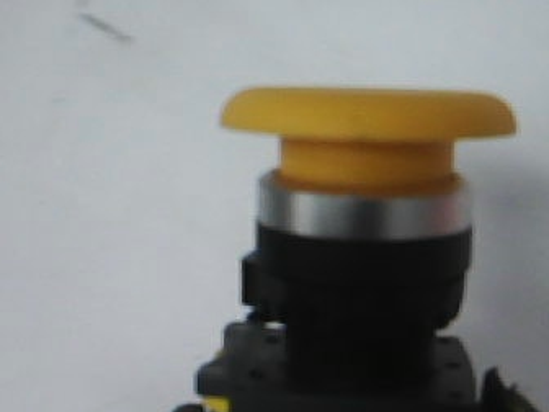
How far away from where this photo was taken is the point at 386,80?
0.20 m

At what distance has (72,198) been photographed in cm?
23.2

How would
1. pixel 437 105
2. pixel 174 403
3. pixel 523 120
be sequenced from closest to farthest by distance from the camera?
pixel 437 105 → pixel 523 120 → pixel 174 403

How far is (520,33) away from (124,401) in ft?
0.47

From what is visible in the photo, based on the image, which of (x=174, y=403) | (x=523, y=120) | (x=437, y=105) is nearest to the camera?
(x=437, y=105)

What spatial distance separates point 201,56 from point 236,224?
0.05 meters

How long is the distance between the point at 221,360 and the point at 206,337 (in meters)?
0.12

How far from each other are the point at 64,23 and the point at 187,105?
0.04 metres

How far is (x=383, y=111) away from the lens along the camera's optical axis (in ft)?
0.29

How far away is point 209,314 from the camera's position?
0.22 m

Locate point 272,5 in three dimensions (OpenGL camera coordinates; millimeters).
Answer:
(0, 52, -213)

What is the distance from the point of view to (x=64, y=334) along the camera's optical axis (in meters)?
0.23

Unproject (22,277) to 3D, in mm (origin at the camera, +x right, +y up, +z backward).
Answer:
(-72, -21, -238)

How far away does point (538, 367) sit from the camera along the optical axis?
0.19 m

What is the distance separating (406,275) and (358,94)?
2.2 centimetres

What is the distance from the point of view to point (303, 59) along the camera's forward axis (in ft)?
0.69

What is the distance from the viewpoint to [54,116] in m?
0.23

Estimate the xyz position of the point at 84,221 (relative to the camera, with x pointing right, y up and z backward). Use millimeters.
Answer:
(-53, -5, -231)

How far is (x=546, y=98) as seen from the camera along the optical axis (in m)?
0.19

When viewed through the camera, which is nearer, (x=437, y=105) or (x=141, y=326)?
(x=437, y=105)

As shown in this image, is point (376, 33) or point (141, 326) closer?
point (376, 33)

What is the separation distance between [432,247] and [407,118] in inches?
0.65

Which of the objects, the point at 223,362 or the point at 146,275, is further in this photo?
the point at 146,275
